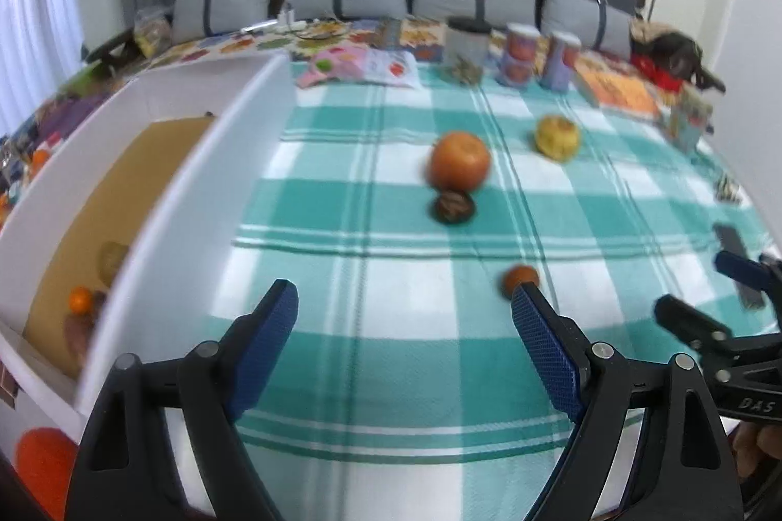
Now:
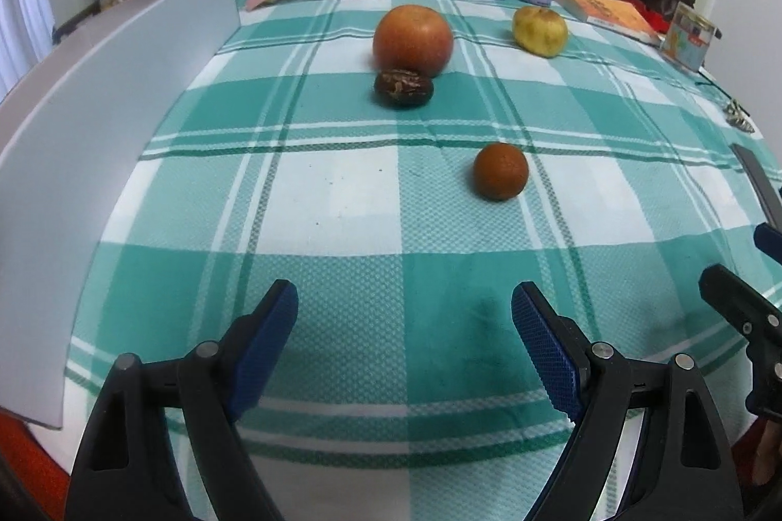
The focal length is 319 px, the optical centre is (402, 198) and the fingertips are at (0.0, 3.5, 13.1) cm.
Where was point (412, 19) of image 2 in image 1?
[461, 150]
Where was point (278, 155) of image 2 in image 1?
[365, 261]
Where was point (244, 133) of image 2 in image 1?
[331, 237]
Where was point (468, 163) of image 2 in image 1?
[499, 273]
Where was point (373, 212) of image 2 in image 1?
[439, 310]
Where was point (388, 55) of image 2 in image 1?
[443, 179]
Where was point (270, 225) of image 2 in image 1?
[368, 317]
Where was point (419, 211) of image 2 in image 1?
[468, 309]
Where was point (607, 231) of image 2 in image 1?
[590, 318]
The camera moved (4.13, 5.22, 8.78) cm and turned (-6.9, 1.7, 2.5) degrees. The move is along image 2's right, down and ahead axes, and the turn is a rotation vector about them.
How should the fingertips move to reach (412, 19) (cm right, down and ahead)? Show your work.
In image 1: (461, 150)
Lens distortion: too large to triangulate
Depth ≈ 22.5 cm
Right of the camera ≈ 0.8 cm
Down from the camera ≈ -14.2 cm
Offset = (right, down, depth) - fingertips = (0.8, -14.2, 22.5) - (0.0, 3.5, 13.1) = (0.8, -17.7, 9.4) cm
Between the fingers? no
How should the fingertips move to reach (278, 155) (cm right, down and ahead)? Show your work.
In image 1: (365, 261)
Lens distortion: too large to triangulate
Depth ≈ 19.6 cm
Right of the camera ≈ -8.1 cm
Down from the camera ≈ -2.8 cm
Offset = (right, down, depth) - fingertips = (-8.1, -2.8, 19.6) - (0.0, 3.5, 13.1) = (-8.1, -6.3, 6.5) cm
Between the fingers? no
